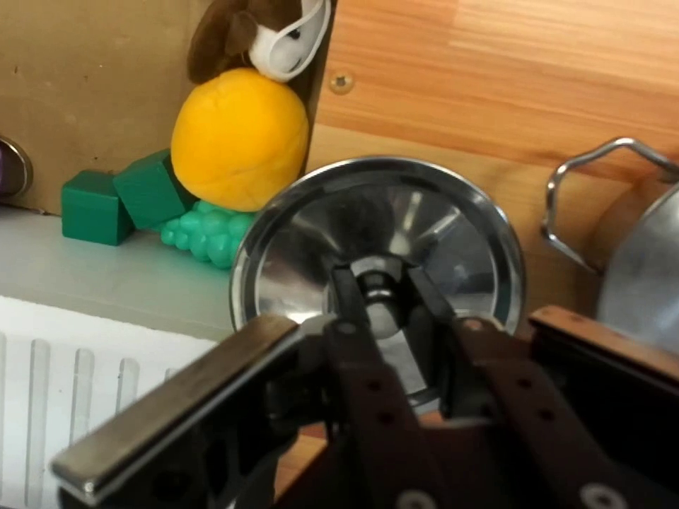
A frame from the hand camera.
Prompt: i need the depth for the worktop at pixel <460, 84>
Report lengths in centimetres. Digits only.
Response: 17.2

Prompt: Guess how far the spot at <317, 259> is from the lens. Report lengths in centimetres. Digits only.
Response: 17.8

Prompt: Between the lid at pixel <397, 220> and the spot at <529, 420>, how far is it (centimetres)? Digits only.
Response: 9.4

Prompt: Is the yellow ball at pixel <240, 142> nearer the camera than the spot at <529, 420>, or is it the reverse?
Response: spot at <529, 420>

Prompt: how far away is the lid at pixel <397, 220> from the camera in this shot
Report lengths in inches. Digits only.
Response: 6.8

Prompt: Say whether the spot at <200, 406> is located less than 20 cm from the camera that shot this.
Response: yes

